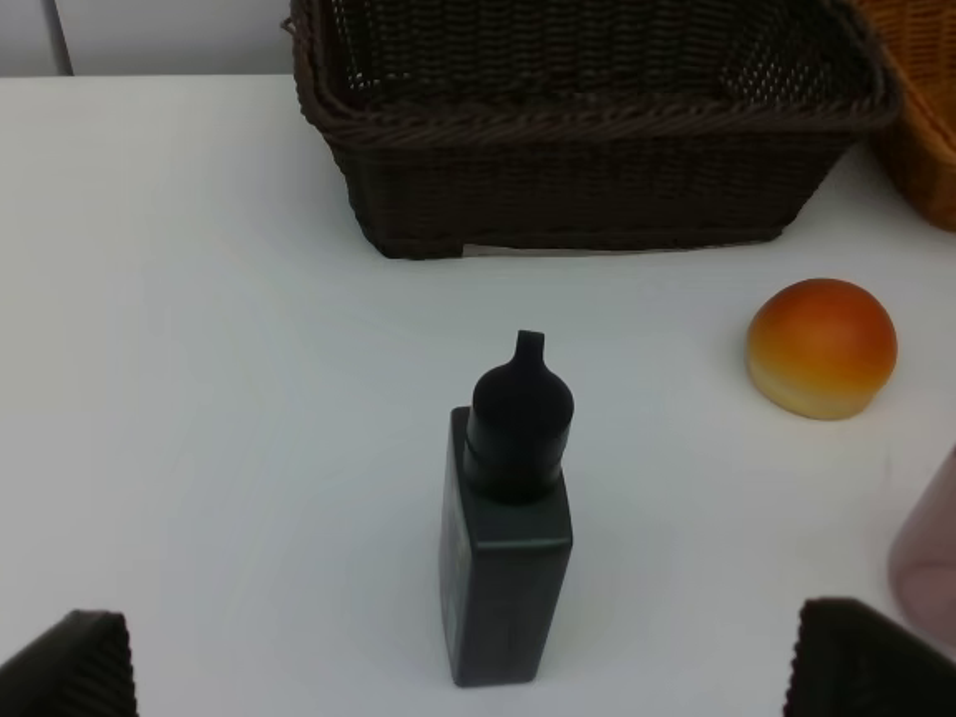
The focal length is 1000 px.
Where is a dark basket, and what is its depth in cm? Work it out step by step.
Location: (530, 118)
Edge pixels: (312, 122), (885, 122)
Size in pixels = 885 − 312 = 573 px
Actual size ≈ 26.6 cm
Distance = focal length × actual size / size in pixels = 1000 × 26.6 / 573 = 46.4 cm
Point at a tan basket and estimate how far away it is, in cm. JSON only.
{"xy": [913, 19], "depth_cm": 63.6}
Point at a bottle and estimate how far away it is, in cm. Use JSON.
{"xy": [508, 525], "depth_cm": 29.5}
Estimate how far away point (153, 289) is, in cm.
51.2
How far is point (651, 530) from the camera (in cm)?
43.5
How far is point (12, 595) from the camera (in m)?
0.40
